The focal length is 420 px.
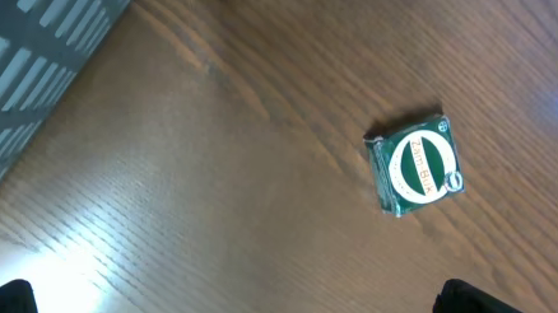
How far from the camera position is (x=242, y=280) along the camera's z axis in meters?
0.327

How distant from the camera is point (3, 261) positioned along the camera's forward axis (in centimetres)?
28.2

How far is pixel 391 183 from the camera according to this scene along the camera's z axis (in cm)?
32.8

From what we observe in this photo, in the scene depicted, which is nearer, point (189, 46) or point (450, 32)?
point (189, 46)

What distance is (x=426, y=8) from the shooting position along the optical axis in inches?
13.88

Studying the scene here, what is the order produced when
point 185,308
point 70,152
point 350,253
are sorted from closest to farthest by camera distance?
point 70,152 → point 185,308 → point 350,253

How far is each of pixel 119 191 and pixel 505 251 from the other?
1.093ft

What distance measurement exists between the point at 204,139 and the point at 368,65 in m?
0.145

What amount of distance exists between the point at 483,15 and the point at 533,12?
47mm

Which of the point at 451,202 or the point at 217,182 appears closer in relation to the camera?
the point at 217,182

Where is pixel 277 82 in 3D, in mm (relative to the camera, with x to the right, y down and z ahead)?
(-2, -58, 325)

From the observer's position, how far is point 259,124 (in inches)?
12.74

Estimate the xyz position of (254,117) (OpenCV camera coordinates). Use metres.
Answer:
(-0.020, -0.030, 0.322)

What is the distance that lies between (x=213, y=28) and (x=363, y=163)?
161 mm

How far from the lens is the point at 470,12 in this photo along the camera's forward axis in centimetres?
36.3

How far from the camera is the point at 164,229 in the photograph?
1.017 ft

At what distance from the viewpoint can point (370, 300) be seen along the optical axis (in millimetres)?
356

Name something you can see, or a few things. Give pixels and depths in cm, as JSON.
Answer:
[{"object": "round label", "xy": [414, 167], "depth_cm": 33.0}]
